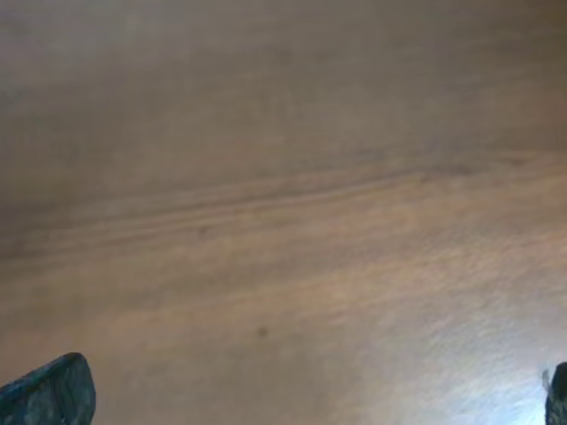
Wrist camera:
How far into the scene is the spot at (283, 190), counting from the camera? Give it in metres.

approx. 0.421 metres

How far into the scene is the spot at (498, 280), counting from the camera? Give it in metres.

approx. 0.393 metres

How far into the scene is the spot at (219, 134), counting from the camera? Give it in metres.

approx. 0.438 metres

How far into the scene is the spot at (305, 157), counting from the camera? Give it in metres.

approx. 0.430 metres

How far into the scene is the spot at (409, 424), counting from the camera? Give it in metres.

approx. 0.361 metres

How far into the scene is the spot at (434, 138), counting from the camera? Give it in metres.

approx. 0.434 metres

